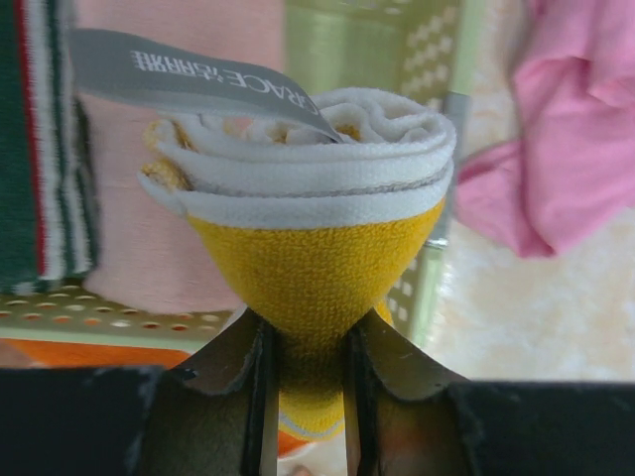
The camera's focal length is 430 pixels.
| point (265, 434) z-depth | 0.092 metres |
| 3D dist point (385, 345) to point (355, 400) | 0.013 metres |
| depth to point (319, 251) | 0.090 metres |
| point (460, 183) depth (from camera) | 0.296 metres |
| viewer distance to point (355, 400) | 0.091 metres |
